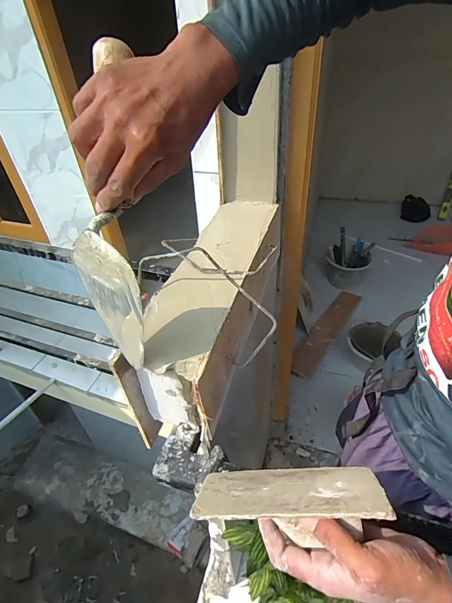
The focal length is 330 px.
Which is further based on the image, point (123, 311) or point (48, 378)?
point (48, 378)

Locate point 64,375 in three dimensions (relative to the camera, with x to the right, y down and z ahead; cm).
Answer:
(-89.1, 40.7, 184.0)

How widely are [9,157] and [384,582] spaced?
2.19 metres

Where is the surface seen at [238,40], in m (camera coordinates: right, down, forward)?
(0.011, -0.219, 0.279)

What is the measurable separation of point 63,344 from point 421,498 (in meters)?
1.69

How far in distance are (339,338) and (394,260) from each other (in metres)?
0.86

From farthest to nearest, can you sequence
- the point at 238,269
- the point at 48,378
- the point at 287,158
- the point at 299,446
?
1. the point at 48,378
2. the point at 299,446
3. the point at 287,158
4. the point at 238,269

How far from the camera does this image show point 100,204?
0.31 metres

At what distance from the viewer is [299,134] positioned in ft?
2.13

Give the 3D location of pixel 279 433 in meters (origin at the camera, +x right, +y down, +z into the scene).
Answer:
(0.222, 0.544, 1.370)

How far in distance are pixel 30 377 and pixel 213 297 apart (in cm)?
185.4

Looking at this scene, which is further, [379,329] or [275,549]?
[379,329]

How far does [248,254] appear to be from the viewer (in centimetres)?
54.8

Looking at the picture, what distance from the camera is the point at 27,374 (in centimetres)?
190.9

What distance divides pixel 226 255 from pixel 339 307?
4.881 feet

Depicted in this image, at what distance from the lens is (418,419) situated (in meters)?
0.41

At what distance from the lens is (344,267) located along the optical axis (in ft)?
6.41

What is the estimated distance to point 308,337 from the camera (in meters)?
1.73

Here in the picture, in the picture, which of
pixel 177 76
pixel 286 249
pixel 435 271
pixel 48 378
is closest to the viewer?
pixel 177 76

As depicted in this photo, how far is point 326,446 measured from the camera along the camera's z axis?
131.2cm

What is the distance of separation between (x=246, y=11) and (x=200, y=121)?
94mm

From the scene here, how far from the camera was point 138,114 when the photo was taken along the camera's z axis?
256 mm

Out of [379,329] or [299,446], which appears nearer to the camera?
[299,446]
